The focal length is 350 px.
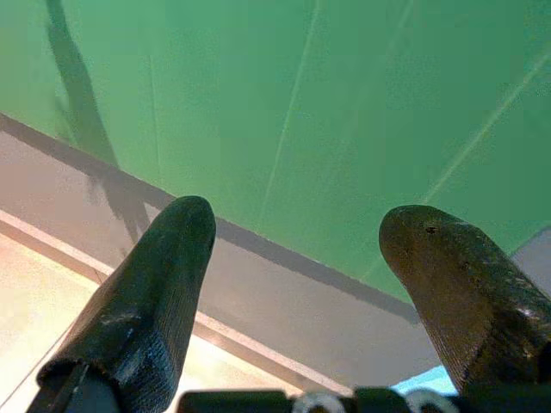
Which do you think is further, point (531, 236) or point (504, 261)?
point (531, 236)

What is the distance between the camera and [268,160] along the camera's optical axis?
11.11 inches

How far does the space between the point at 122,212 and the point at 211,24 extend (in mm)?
331

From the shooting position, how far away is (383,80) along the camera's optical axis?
205 millimetres

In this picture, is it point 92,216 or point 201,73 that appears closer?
point 201,73

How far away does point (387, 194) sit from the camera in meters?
0.256

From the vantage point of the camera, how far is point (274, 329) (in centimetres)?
55.8

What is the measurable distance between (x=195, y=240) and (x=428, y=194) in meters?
0.205

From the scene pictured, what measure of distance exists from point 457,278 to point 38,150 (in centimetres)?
52.8

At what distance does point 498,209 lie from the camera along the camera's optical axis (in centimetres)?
22.9

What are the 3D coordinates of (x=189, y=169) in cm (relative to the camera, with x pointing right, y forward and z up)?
(-8.1, 33.1, 3.0)

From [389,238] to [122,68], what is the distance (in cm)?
27.0

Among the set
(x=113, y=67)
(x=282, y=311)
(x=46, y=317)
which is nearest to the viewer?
(x=113, y=67)

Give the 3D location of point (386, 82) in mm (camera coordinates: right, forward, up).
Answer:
(67, 205, 71)

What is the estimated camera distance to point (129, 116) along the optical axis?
0.318 m

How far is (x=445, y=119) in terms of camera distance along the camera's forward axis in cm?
20.5

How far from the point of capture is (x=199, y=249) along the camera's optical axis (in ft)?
0.282

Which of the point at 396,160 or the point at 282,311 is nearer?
the point at 396,160

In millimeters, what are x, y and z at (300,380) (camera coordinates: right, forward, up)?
(52, 663, -349)

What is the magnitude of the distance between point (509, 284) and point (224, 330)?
66.0 centimetres

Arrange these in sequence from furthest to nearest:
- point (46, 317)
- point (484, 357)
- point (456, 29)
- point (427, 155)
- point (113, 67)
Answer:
point (46, 317)
point (113, 67)
point (427, 155)
point (456, 29)
point (484, 357)

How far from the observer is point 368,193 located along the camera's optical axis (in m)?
0.262

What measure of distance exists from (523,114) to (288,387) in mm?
668
